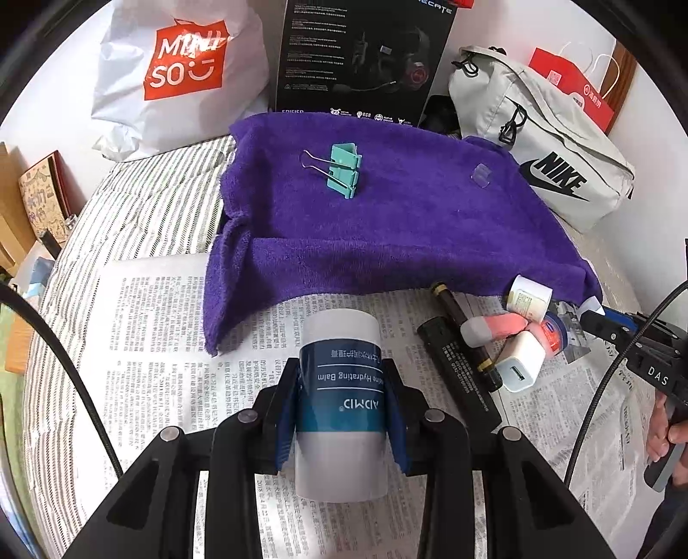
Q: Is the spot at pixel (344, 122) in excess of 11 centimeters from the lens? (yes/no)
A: yes
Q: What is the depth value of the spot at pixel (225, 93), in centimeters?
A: 20.0 centimeters
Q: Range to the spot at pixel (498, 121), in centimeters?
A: 25.4 centimeters
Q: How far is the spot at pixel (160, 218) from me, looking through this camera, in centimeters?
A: 18.0 centimeters
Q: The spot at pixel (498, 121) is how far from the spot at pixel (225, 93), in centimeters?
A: 34.7 centimeters
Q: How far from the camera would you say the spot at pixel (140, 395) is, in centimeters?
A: 10.9 centimeters
